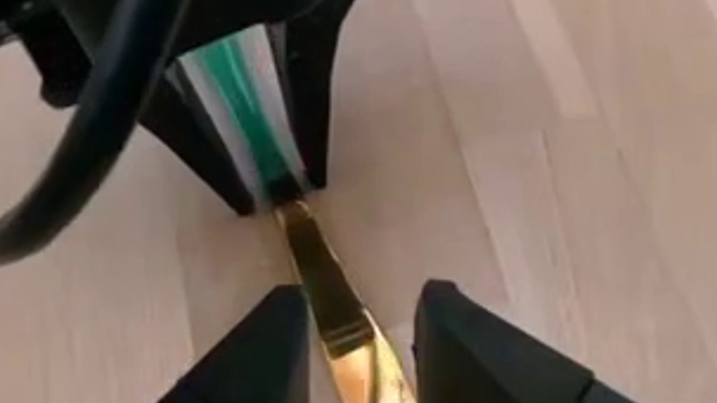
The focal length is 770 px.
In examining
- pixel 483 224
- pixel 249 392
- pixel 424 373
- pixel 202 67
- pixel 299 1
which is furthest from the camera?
pixel 483 224

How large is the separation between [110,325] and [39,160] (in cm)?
6.8

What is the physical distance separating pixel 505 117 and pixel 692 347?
87 mm

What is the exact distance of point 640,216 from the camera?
237mm

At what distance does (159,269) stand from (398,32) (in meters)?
0.12

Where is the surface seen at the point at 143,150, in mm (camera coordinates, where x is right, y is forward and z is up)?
(-74, 257, 17)

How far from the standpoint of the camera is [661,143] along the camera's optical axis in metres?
0.25

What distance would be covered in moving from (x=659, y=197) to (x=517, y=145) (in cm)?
4.4

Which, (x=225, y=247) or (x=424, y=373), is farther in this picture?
(x=225, y=247)

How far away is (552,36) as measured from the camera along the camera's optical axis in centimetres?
26.7

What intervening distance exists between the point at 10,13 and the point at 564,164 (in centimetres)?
16.5

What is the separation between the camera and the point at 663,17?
267mm

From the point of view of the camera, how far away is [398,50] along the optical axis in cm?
26.8

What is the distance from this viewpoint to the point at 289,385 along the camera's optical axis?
0.253ft

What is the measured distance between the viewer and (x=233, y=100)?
228 mm

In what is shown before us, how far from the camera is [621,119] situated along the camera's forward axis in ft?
0.82

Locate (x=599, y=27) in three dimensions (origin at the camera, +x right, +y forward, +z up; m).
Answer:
(0.080, 0.267, 0.059)

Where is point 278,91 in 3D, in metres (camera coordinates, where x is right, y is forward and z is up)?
(-0.025, 0.238, 0.034)

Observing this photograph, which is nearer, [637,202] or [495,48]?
[637,202]

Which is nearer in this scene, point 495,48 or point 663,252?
point 663,252

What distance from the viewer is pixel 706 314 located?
22.3 cm

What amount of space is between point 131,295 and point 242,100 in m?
0.07

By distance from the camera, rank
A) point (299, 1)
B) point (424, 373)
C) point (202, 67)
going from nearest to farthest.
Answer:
1. point (424, 373)
2. point (299, 1)
3. point (202, 67)
